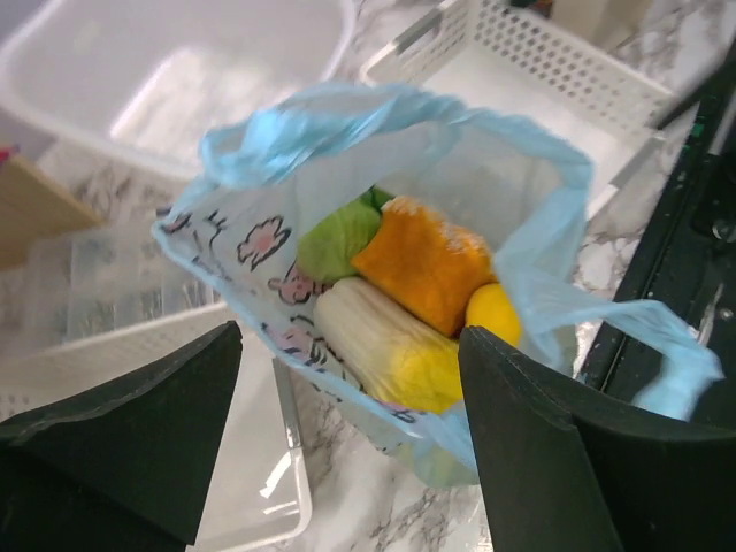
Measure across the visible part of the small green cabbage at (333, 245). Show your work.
Real size ≈ 9.4 cm
Edges: (316, 282), (358, 196)
Apparent size = √((358 − 316)² + (282 − 196)²) = 96 px
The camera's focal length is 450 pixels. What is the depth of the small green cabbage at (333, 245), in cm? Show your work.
Distance = focal length × real size ÷ apparent size = 450 × 9.4 ÷ 96 = 44.1 cm
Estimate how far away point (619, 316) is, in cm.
23.0
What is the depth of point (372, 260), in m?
0.385
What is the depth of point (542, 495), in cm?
8.2
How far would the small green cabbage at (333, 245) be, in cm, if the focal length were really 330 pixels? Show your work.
Distance = focal length × real size ÷ apparent size = 330 × 9.4 ÷ 96 = 32.3 cm
